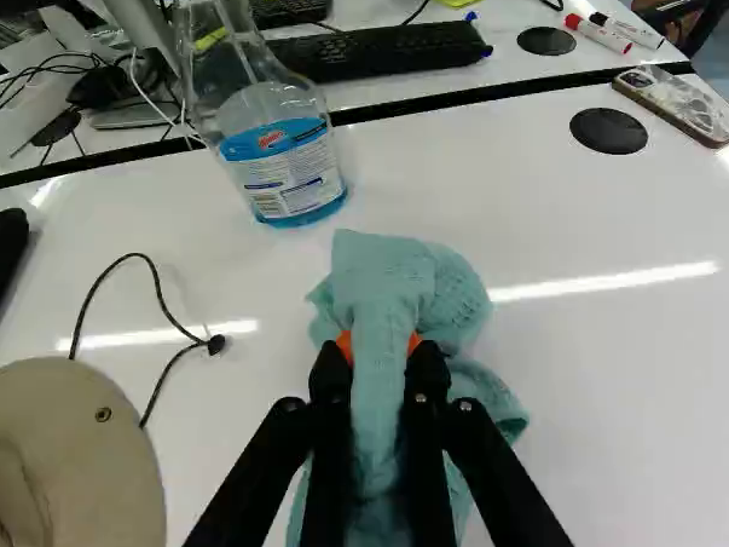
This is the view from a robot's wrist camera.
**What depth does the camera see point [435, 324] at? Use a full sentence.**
The range from the camera to point [435, 324] is 168 mm.

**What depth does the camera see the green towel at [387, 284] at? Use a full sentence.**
The range from the camera to the green towel at [387, 284] is 146 mm.

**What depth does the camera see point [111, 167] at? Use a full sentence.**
The range from the camera to point [111, 167] is 418 mm.

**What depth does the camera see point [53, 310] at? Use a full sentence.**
The range from the camera to point [53, 310] is 313 mm.

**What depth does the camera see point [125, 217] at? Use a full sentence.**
The range from the camera to point [125, 217] is 367 mm.

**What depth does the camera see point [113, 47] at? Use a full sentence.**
The range from the camera to point [113, 47] is 454 mm.

